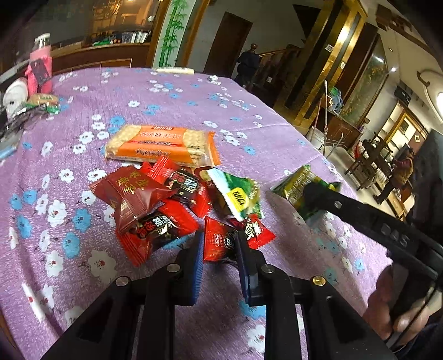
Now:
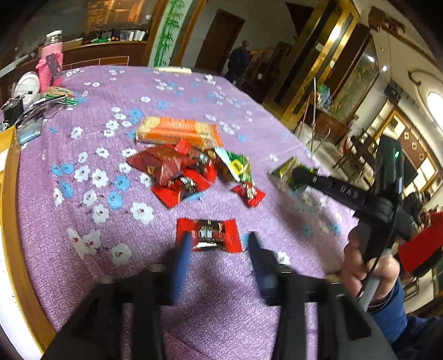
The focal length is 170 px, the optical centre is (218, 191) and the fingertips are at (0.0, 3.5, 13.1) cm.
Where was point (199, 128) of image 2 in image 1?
[189, 138]
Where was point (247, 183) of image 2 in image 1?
[253, 216]
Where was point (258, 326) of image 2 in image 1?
out of view
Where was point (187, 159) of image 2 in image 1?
[162, 190]
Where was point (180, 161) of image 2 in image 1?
[149, 193]
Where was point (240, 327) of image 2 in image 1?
out of view
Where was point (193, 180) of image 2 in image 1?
[174, 219]
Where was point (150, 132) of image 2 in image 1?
[122, 147]
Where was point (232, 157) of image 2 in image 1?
[233, 182]
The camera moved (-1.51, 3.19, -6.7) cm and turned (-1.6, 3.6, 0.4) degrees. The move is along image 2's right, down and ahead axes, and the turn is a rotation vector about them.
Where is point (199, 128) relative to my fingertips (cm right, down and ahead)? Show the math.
Same point in image 1: (189, 138)
Lens distortion: small
Corrected for the turn = (189, 138) rotated by (1.6, -3.6, -0.4) degrees = (177, 132)
Shift in x = 177 − 199 = -22 px
Pixels from centre = 177 − 218 = -41 px
Depth = (focal length × move right − pixels from centre × move ahead) ÷ shift = (170 × (-1.51) − (-41) × (-6.7)) ÷ (-22) = (-256.7 − 274.7) ÷ (-22) = -531.4 ÷ (-22) = 24.2 cm
Right of the camera ≈ -2.9 cm
Down from the camera ≈ -9.4 cm
Offset = (right, down, depth) − fingertips = (-2.9, -9.4, 24.2) − (0.0, 3.5, 13.1) = (-2.9, -12.9, 11.1) cm
Would the fingertips close on that exact spot? no
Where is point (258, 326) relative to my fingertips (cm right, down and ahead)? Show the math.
Same point in image 1: out of view, so can't triangulate
Depth ≈ 11.4 cm
Right of the camera ≈ 3.5 cm
Down from the camera ≈ 12.1 cm
Offset = (right, down, depth) − fingertips = (3.5, 12.1, 11.4) − (0.0, 3.5, 13.1) = (3.5, 8.6, -1.7) cm
Would the fingertips close on that exact spot? no
